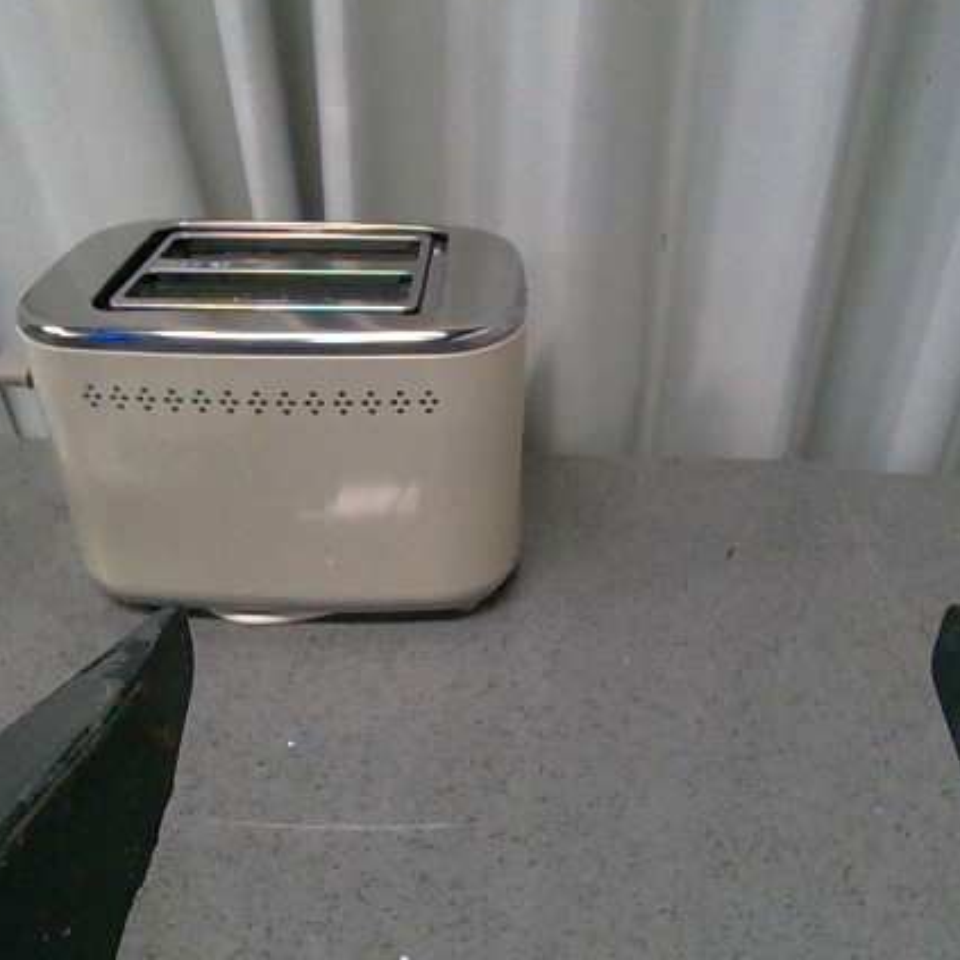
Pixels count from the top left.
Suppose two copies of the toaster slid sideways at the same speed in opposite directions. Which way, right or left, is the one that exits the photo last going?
Right.
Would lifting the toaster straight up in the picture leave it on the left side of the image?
Yes.
